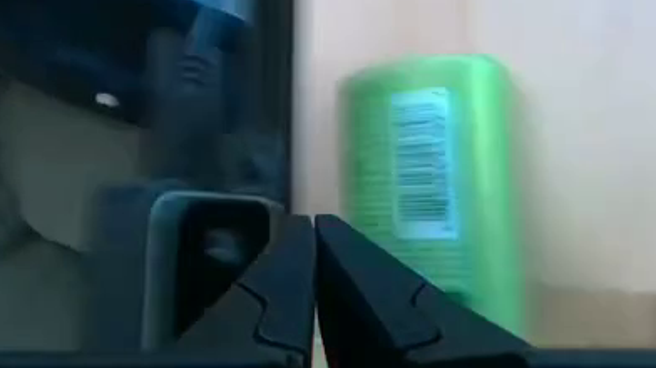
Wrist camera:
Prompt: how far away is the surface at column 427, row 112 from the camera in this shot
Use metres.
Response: about 0.11 m

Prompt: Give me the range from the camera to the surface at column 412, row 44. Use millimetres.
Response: about 146 mm

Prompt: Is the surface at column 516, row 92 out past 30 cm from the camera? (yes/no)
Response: no

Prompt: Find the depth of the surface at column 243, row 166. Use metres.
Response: about 0.16 m

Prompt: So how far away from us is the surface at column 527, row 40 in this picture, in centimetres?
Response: about 13 cm

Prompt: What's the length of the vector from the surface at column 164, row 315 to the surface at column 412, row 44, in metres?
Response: about 0.09 m

